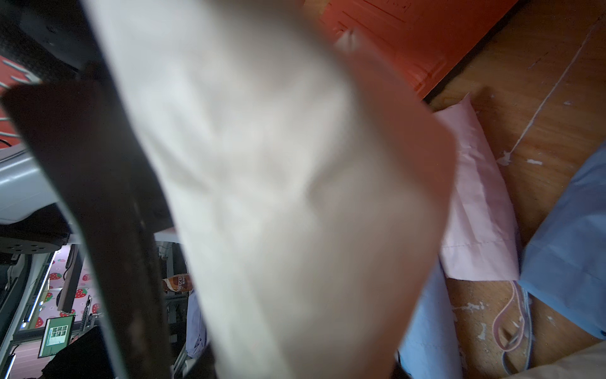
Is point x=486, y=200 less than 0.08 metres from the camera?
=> Nope
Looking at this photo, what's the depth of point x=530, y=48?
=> 0.216 metres
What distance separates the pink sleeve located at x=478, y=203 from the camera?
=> 0.194 metres
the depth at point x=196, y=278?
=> 0.072 metres
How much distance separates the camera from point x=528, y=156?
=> 0.204 metres
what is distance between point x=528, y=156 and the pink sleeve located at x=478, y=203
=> 0.070 metres
